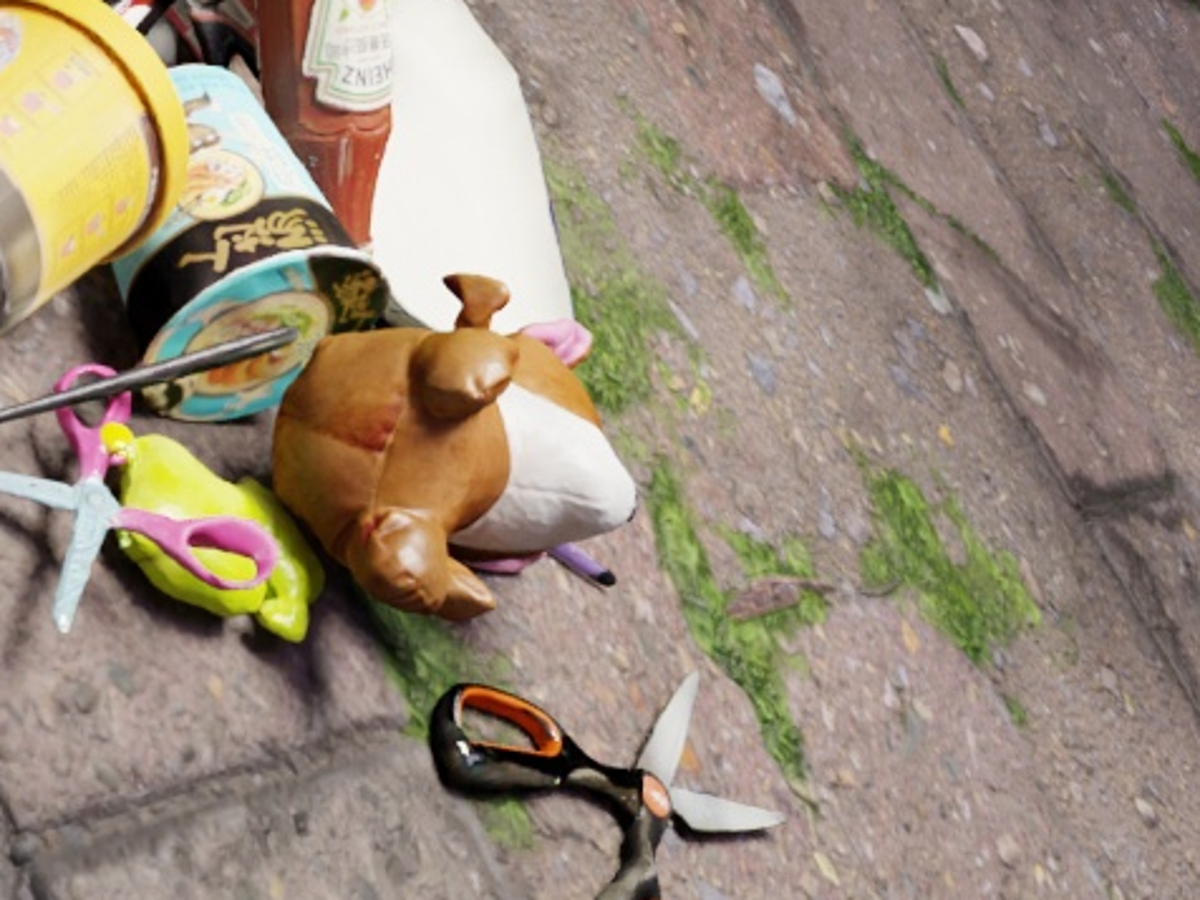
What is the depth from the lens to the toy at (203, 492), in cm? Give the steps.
Edge pixels: (115, 482), (324, 584)
Actual size across the line of sight ~ 9.1 cm
Size in the image = sqrt((324 - 115)**2 + (584 - 482)**2) = 233 px
Focal length ~ 2310 px
Distance from the camera = focal length * actual size / size in the image = 2310 * 9.1 / 233 = 90.2 cm
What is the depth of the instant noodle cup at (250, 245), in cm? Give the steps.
Edge pixels: (227, 69), (227, 422)
Actual size across the line of sight ~ 14.7 cm
Size in the image = 422 - 69 = 353 px
Distance from the camera = focal length * actual size / size in the image = 2310 * 14.7 / 353 = 96.2 cm
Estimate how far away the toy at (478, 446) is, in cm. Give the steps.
Edge pixels: (445, 276), (600, 575)
Actual size across the line of sight ~ 14.1 cm
Size in the image = sqrt((600 - 445)**2 + (575 - 276)**2) = 337 px
Distance from the camera = focal length * actual size / size in the image = 2310 * 14.1 / 337 = 96.6 cm
